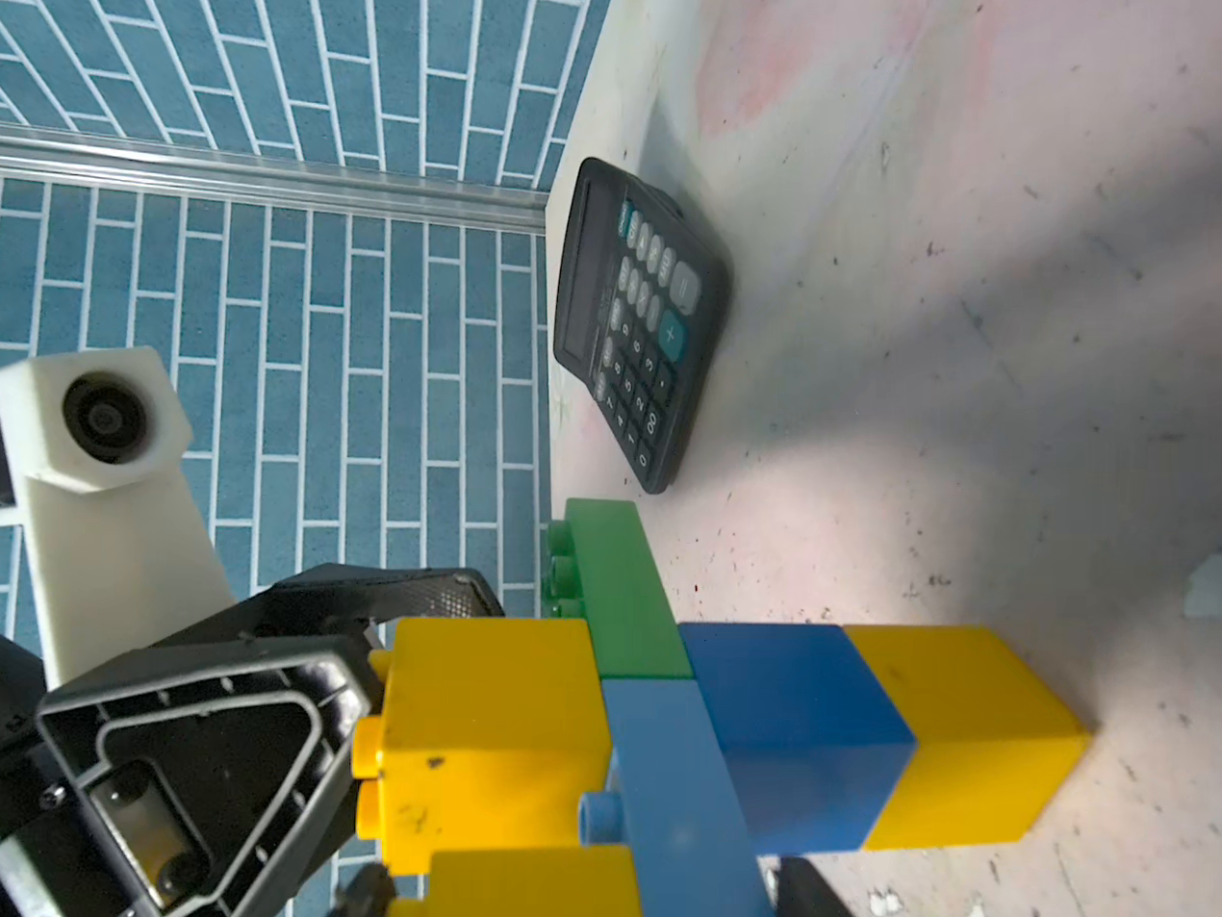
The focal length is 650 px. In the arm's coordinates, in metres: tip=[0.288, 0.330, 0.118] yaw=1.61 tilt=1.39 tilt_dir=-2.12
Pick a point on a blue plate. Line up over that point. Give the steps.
Blue plate: at (699, 878)
Spot straight below the gripper: (1159, 838)
Error right in the picture ≈ 0.013 m (measured in the arm's xy plane; from this camera angle, the point appears left of the landing spot)
Error up in the picture ≈ 0.005 m (measured in the arm's xy plane; from this camera angle, the point appears below the landing spot)
Picture right, in the arm's axes = (cos(yaw), sin(yaw)) = (cos(1.61), sin(1.61)) = (-0.039, 0.999)
Picture up, in the arm's axes = (-sin(yaw), cos(yaw)) = (-0.999, -0.039)
Move = error right · picture right + error up · picture up = 0.013 · (-0.039, 0.999) + 0.005 · (-0.999, -0.039) = (-0.006, 0.013) m
Goal = tip + move = (0.288, 0.330) + (-0.006, 0.013) = (0.282, 0.343) m
Length of the move = √((-0.006)² + 0.013²) = 0.014 m
Lined up before the move (within 0.02 m)? 0.014 < 0.02, so yes
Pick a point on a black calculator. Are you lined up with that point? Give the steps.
Black calculator: at (641, 317)
Spot straight below the gripper: (1159, 838)
Error right in the picture ≈ -0.207 m
Error up in the picture ≈ 0.171 m
Picture right, in the arm's axes = (cos(yaw), sin(yaw)) = (cos(1.61), sin(1.61)) = (-0.039, 0.999)
Picture up, in the arm's axes = (-sin(yaw), cos(yaw)) = (-0.999, -0.039)
Move = error right · picture right + error up · picture up = -0.207 · (-0.039, 0.999) + 0.171 · (-0.999, -0.039) = (-0.163, -0.213) m
Goal = tip + move = (0.288, 0.330) + (-0.163, -0.213) = (0.125, 0.117) m
Length of the move = √((-0.163)² + (-0.213)²) = 0.268 m
Lined up (within 0.02 m)? 0.268 ≥ 0.02, so no
